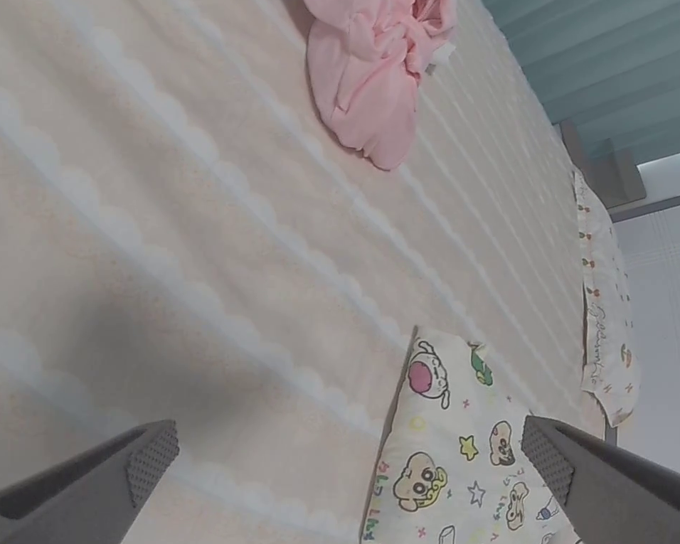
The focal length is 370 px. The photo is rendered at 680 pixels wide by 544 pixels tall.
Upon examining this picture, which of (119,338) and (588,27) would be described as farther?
(588,27)

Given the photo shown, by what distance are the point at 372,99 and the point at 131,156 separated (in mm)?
177

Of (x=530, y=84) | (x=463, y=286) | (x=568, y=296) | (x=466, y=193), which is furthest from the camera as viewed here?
(x=530, y=84)

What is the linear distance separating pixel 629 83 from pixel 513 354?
1.484 meters

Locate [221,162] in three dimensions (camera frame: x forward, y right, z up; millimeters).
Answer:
(220, -75, 68)

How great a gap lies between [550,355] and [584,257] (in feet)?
1.682

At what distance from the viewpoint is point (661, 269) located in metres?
1.086

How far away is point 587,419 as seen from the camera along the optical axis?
75.0cm

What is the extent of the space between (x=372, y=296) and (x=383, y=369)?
5.9 centimetres

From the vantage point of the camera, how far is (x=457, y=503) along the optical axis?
26.0 centimetres

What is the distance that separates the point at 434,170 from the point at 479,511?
35.3 centimetres

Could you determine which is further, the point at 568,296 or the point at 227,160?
the point at 568,296

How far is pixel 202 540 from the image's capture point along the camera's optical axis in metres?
0.164

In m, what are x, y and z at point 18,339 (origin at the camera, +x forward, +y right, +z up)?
(0.128, -0.139, -0.031)

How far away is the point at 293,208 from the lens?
0.839ft

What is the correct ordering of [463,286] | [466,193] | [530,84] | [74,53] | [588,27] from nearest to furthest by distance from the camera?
[74,53] → [463,286] → [466,193] → [588,27] → [530,84]

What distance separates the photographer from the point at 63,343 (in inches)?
5.59

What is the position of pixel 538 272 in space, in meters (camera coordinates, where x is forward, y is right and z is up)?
(0.630, 0.367, -0.005)

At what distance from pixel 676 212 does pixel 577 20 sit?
861mm

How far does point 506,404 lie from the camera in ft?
1.088

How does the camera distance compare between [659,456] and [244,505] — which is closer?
[244,505]

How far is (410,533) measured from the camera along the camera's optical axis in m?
0.224

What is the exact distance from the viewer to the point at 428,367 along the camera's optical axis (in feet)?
0.966
